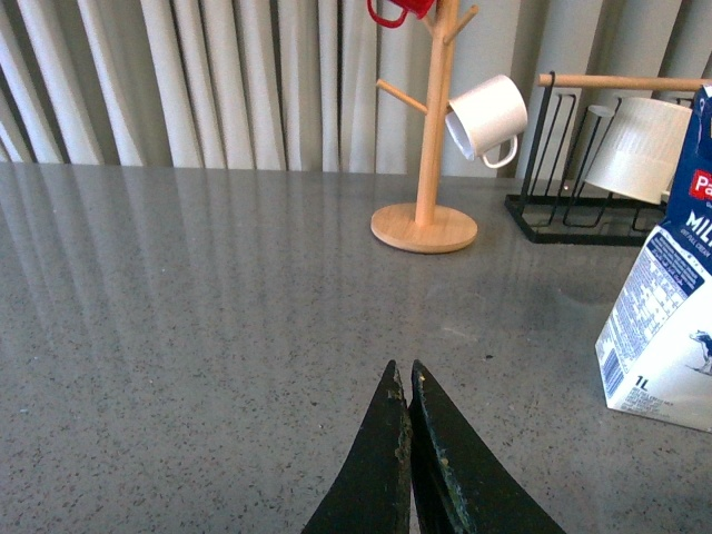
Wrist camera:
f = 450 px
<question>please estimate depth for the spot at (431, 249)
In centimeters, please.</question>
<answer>Somewhere near 48.5 centimeters.</answer>
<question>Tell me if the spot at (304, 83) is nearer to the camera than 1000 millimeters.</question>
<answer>Yes.</answer>
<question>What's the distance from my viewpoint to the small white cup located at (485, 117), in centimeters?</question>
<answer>Maybe 45.0 centimeters.</answer>
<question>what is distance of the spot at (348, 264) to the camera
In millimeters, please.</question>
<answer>It's roughly 467 millimeters from the lens.</answer>
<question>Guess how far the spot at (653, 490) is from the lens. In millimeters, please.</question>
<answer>It's 246 millimeters away.</answer>
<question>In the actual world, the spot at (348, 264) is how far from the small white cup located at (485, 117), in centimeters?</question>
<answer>That's roughly 20.5 centimeters.</answer>
